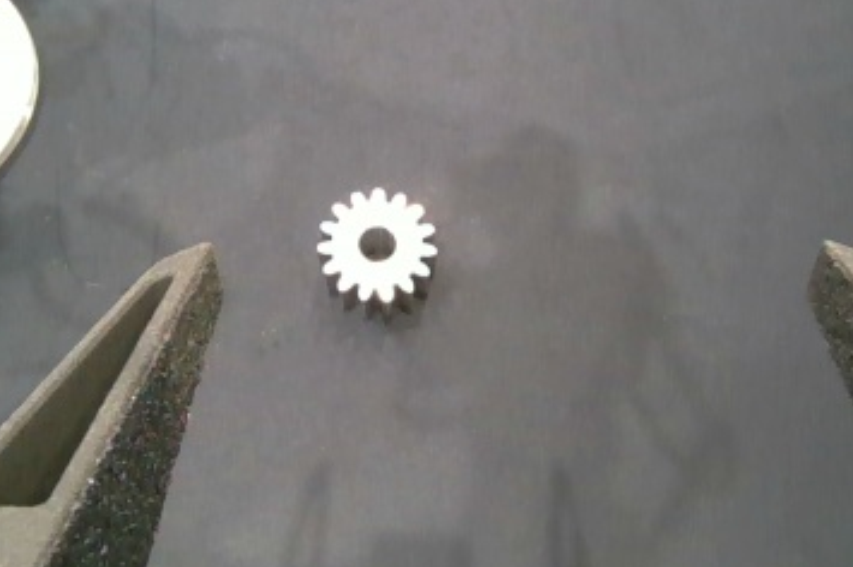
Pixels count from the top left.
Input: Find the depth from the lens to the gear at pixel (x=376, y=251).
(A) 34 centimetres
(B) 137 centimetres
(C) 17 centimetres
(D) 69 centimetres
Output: A
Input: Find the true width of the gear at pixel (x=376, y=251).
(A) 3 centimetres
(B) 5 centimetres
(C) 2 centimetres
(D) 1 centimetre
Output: B
